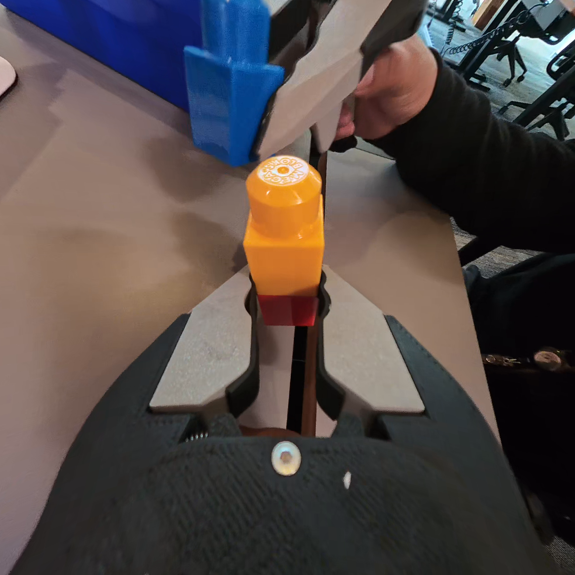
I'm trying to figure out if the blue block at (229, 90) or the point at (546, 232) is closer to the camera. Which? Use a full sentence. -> Measured from the camera, the closer of the blue block at (229, 90) and the point at (546, 232) is the blue block at (229, 90).
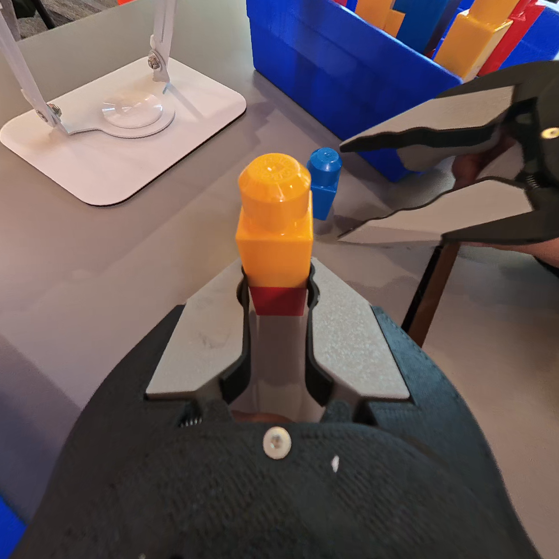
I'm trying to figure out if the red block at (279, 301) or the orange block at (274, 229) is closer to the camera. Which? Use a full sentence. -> Measured from the camera, the closer of the red block at (279, 301) and the orange block at (274, 229) is the orange block.
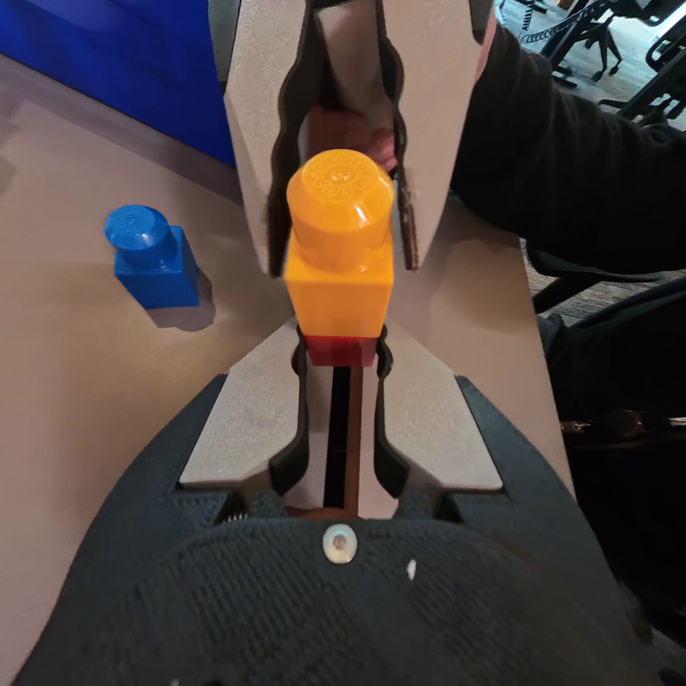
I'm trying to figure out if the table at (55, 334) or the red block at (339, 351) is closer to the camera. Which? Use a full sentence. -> Measured from the camera, the closer of the table at (55, 334) and the red block at (339, 351) is the red block.
